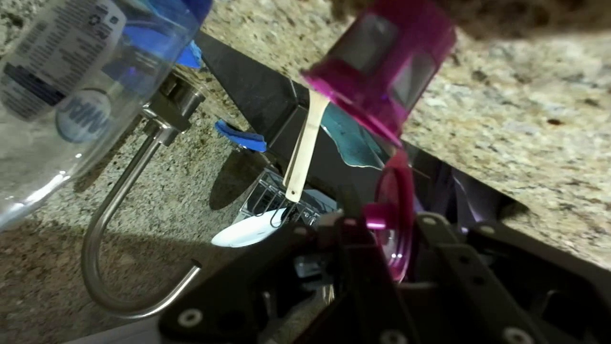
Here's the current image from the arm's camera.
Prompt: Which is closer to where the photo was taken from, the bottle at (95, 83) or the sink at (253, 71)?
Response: I'd say the bottle.

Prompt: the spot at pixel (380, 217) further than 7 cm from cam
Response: Yes

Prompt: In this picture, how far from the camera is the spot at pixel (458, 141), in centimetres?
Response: Its depth is about 21.6 cm.

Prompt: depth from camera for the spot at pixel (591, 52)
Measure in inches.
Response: The camera is 4.4 in from the spot at pixel (591, 52).

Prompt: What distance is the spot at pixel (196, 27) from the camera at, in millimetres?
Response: Around 229 mm.

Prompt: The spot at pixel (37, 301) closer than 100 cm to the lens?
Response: Yes

